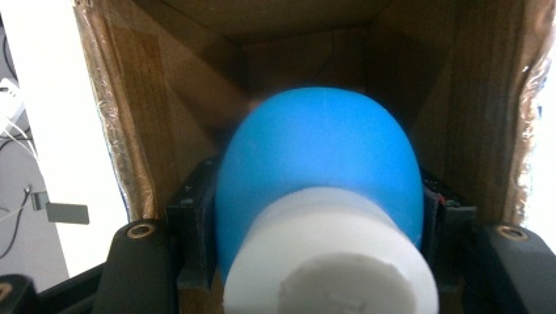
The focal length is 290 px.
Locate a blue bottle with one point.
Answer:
(320, 151)

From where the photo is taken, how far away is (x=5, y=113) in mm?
1004

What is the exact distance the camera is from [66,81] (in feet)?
0.859

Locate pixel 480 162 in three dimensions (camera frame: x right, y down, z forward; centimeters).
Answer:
(5.4, 0.1, 7.6)

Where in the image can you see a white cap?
(335, 255)

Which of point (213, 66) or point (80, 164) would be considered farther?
point (80, 164)

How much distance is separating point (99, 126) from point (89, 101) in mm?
24

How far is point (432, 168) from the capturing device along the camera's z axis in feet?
0.328

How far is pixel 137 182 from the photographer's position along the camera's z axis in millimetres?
80

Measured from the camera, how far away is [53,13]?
24.7 centimetres

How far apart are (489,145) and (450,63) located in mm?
31

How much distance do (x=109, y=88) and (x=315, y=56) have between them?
15.8cm

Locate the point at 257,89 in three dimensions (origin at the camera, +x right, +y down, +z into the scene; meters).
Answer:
(-0.015, -0.051, 0.211)

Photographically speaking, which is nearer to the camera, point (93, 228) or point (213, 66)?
point (213, 66)

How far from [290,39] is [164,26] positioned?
12.1cm

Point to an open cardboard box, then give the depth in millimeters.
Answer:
[164,98], 95 millimeters

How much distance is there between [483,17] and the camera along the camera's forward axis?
7.1cm

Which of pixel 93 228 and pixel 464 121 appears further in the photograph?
pixel 93 228

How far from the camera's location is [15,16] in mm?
254

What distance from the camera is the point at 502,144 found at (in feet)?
0.219
